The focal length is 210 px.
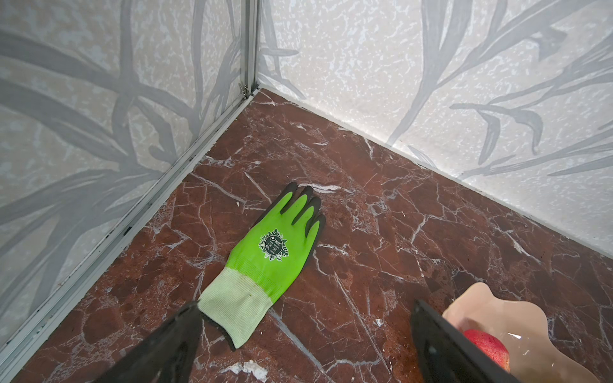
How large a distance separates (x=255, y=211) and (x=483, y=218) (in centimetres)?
51.1

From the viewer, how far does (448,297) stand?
1.226 ft

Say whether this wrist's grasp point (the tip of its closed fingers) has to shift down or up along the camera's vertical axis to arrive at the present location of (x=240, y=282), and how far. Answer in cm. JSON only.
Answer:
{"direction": "down", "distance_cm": 6.5}

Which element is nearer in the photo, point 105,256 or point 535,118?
point 105,256

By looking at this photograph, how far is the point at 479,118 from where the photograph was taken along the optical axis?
0.454 metres

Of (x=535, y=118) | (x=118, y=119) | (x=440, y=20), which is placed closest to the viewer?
(x=118, y=119)

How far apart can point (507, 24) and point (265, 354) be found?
1.923 feet

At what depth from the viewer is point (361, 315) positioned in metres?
0.324

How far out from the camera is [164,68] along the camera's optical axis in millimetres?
318

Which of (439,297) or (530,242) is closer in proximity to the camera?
(439,297)

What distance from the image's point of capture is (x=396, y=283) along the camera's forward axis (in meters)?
0.362

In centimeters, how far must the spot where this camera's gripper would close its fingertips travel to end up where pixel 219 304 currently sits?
22.5

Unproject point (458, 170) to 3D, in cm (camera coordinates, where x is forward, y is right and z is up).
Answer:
(55.3, 39.5, 4.7)

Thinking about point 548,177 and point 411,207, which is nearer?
point 411,207

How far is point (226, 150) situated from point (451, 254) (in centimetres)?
47.5

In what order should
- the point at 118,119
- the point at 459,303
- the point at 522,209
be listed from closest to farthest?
1. the point at 118,119
2. the point at 459,303
3. the point at 522,209

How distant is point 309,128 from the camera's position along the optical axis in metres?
0.496

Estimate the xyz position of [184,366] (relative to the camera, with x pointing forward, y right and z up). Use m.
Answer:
(0.083, -0.047, -0.064)

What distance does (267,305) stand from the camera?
286mm

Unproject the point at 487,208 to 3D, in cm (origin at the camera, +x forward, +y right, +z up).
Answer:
(51.2, 43.3, -4.0)

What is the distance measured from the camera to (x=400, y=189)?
1.554 ft

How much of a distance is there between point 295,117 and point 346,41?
0.579ft

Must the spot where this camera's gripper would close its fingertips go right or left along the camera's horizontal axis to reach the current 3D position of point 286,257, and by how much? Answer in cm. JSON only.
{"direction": "left", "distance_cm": 2.7}

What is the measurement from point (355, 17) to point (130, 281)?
536 mm

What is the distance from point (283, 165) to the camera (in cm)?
42.6

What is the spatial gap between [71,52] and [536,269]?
0.813m

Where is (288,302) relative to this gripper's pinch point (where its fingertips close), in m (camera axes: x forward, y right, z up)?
(0.213, -0.023, -0.099)
